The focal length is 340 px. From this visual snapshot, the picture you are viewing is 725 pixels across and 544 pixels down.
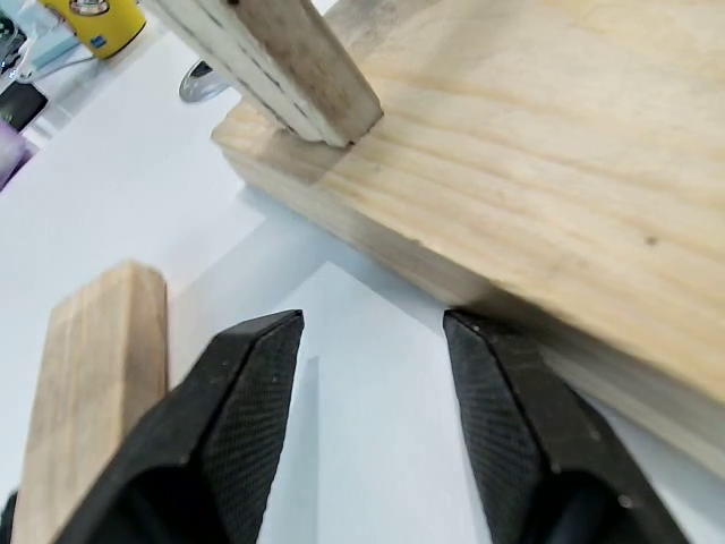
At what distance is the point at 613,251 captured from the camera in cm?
6.8

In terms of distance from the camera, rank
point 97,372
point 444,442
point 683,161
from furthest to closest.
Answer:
point 97,372 → point 444,442 → point 683,161

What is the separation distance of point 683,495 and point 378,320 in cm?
8.5

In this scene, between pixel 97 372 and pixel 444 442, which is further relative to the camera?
pixel 97 372

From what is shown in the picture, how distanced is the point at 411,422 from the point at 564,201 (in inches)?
2.71

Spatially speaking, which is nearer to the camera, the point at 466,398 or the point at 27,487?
the point at 466,398

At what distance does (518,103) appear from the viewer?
3.71 inches

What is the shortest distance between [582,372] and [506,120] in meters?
0.07

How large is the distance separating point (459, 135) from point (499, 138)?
1.1 cm

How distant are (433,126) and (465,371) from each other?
72 millimetres

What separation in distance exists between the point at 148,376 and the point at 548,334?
0.450ft

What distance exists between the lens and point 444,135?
0.10m

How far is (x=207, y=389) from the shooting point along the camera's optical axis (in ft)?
0.20

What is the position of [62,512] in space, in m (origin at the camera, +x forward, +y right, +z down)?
(0.100, -0.091, 0.065)

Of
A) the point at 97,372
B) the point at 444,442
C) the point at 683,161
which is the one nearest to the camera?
the point at 683,161

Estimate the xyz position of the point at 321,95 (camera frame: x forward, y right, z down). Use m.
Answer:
(0.100, -0.014, -0.058)

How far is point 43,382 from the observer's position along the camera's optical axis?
133 millimetres

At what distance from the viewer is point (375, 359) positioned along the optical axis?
0.11 m

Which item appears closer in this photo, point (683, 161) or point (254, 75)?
point (683, 161)

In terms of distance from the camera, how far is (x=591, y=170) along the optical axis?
78 millimetres

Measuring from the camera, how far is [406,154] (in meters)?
0.10

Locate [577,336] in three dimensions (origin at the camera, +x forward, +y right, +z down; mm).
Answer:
(68, 41, 8)

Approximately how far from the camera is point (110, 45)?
0.40 meters
